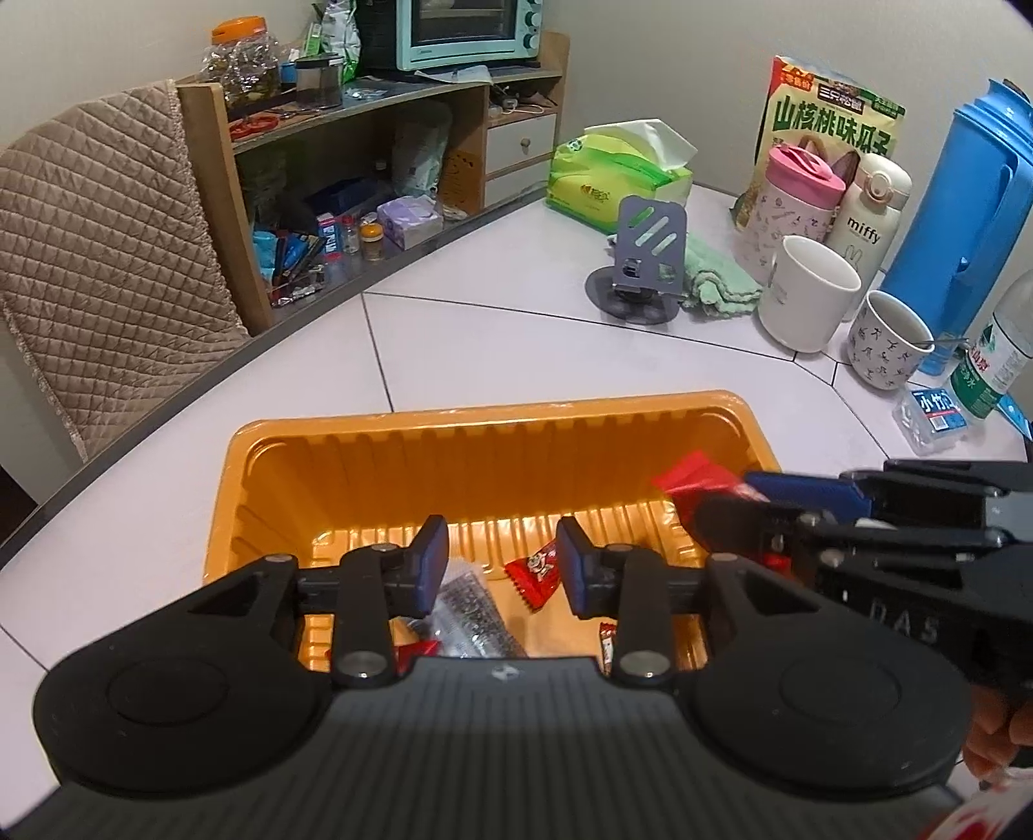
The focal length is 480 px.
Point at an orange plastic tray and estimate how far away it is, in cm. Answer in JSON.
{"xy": [413, 466], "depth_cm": 23.6}
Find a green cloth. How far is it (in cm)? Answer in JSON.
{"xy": [717, 277], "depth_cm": 39.2}
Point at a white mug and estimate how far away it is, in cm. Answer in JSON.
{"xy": [809, 291], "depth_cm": 33.7}
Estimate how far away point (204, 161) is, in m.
0.600
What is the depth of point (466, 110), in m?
0.935
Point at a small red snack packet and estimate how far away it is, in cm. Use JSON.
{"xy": [535, 569], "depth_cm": 24.1}
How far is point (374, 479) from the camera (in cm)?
23.7
